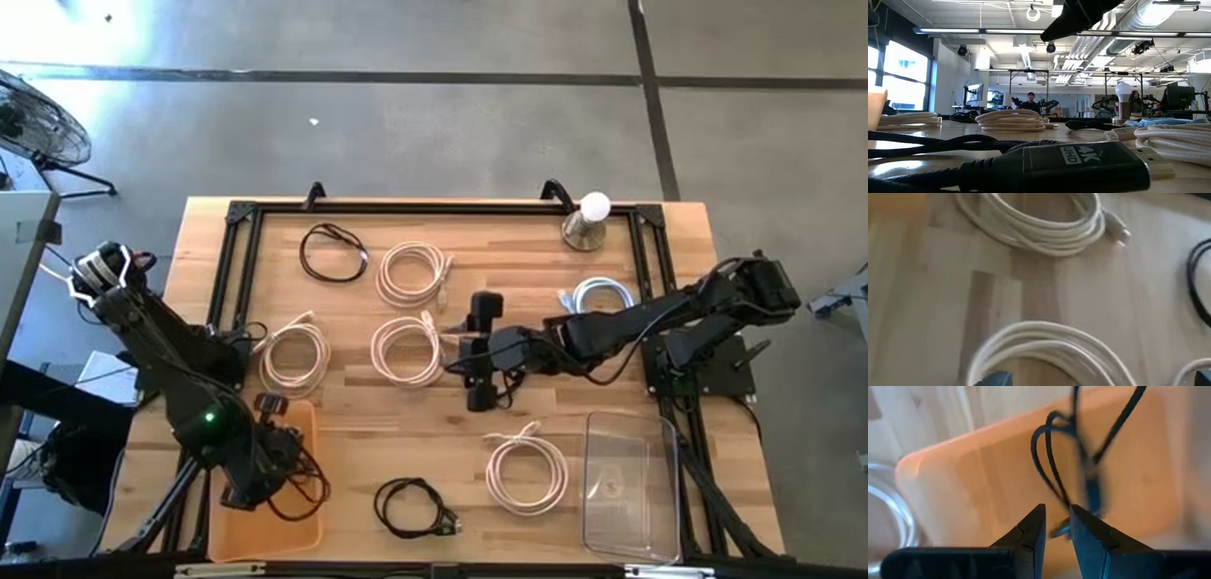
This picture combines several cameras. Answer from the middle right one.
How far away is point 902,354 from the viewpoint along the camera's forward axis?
29.4 centimetres

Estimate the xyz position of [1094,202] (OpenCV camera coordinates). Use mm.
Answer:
(59, -91, 432)

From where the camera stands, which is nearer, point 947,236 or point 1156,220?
point 947,236

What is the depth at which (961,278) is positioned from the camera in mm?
352

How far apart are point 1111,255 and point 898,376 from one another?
0.247 m

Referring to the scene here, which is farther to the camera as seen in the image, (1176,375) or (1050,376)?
(1176,375)

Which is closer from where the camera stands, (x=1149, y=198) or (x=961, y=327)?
(x=961, y=327)

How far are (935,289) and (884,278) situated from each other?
0.127ft

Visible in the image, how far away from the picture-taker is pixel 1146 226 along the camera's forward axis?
484mm

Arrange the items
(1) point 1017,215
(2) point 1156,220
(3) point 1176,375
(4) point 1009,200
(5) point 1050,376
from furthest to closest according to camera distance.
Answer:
(2) point 1156,220
(4) point 1009,200
(1) point 1017,215
(3) point 1176,375
(5) point 1050,376

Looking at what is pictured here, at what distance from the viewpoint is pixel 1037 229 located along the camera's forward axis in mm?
389

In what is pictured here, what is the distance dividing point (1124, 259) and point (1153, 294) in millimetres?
50

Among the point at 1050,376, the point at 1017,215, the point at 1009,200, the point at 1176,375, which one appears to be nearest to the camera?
the point at 1050,376

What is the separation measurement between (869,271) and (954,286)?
6.5 centimetres

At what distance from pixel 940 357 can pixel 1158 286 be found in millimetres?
239

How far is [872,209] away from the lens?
36.8cm

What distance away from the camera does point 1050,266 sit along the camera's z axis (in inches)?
15.48

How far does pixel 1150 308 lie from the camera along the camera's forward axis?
400mm

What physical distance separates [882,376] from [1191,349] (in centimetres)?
27.2

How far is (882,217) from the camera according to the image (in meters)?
0.367

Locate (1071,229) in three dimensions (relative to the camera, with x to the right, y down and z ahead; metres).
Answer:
(0.032, -0.058, 0.400)

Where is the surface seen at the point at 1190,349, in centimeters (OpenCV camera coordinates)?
(14.6, 5.8, 38.1)

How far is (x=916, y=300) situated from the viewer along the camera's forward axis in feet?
1.065
